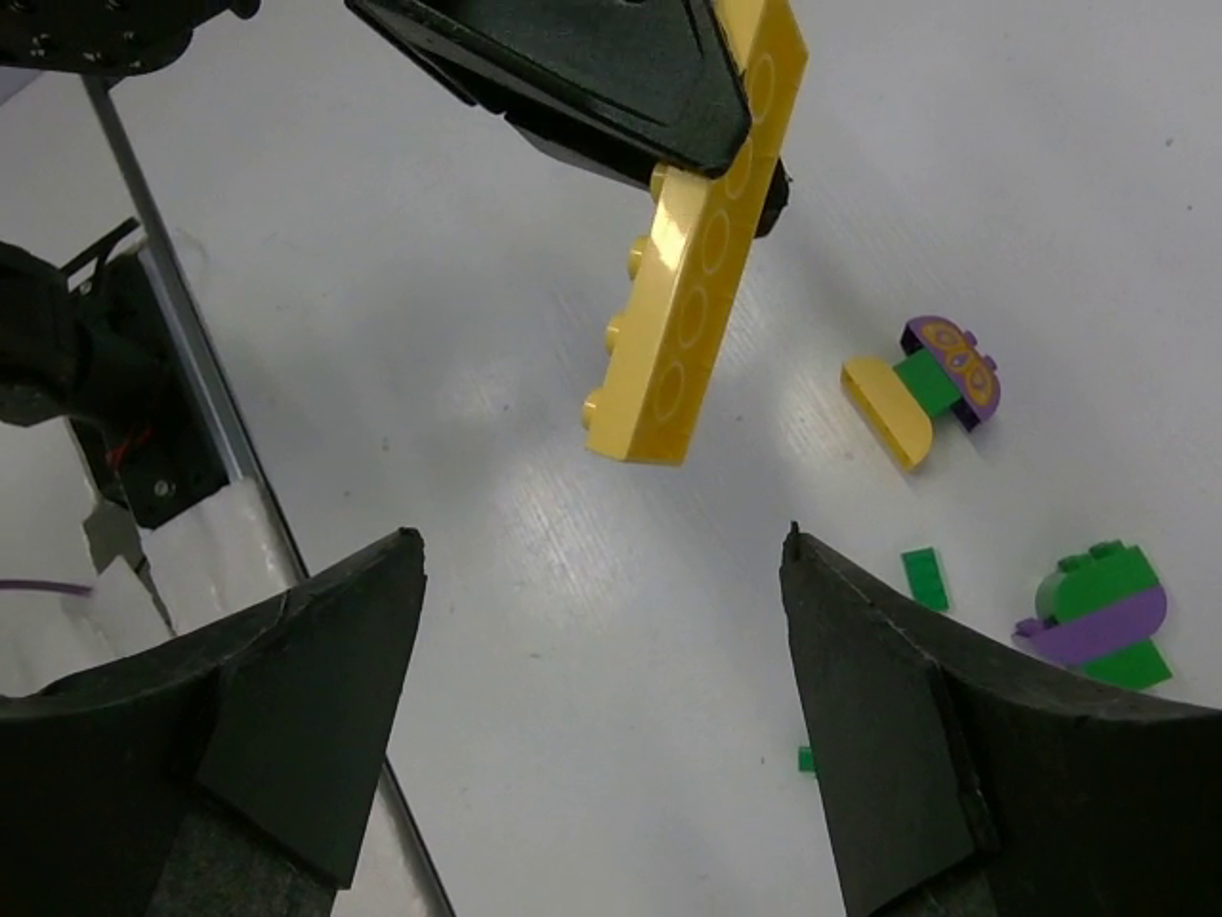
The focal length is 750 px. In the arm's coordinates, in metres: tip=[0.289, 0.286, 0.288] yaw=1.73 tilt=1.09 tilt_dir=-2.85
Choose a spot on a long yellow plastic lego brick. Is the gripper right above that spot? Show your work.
Long yellow plastic lego brick: pixel (692, 287)
Spot straight below the gripper: (740, 583)
Offset right in the picture ≈ 0.020 m, after correcting for the viewing angle (in raw pixels, the point is left of the landing spot)
Offset up in the picture ≈ 0.049 m
Picture right, in the arm's axes = (cos(yaw), sin(yaw)) = (cos(1.73), sin(1.73)) = (-0.159, 0.987)
Picture up, in the arm's axes = (-sin(yaw), cos(yaw)) = (-0.987, -0.159)
Move = offset right · picture right + offset up · picture up = 0.020 · (-0.159, 0.987) + 0.049 · (-0.987, -0.159) = (-0.052, 0.012) m
New position = tip + move = (0.289, 0.286) + (-0.052, 0.012) = (0.237, 0.298) m
Length of the move = √((-0.052)² + 0.012²) = 0.053 m
Lined up (within 0.02 m)? 0.053 ≥ 0.02, so no
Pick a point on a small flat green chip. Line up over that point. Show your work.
Small flat green chip: pixel (923, 577)
Spot straight below the gripper: (740, 583)
Offset right in the picture ≈ 0.094 m
Offset up in the picture ≈ 0.002 m
Picture right, in the arm's axes = (cos(yaw), sin(yaw)) = (cos(1.73), sin(1.73)) = (-0.159, 0.987)
Picture up, in the arm's axes = (-sin(yaw), cos(yaw)) = (-0.987, -0.159)
Move = offset right · picture right + offset up · picture up = 0.094 · (-0.159, 0.987) + 0.002 · (-0.987, -0.159) = (-0.017, 0.092) m
New position = tip + move = (0.289, 0.286) + (-0.017, 0.092) = (0.272, 0.378) m
Length of the move = √((-0.017)² + 0.092²) = 0.094 m
Lined up already (within 0.02 m)? 0.094 ≥ 0.02, so no
